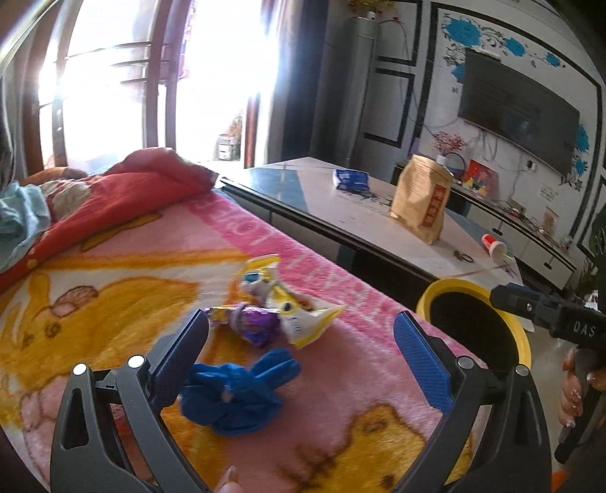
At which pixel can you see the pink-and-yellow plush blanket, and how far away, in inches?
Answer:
(114, 266), 9.5 inches
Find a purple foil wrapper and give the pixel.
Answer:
(254, 326)
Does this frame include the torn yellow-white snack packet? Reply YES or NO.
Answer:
YES
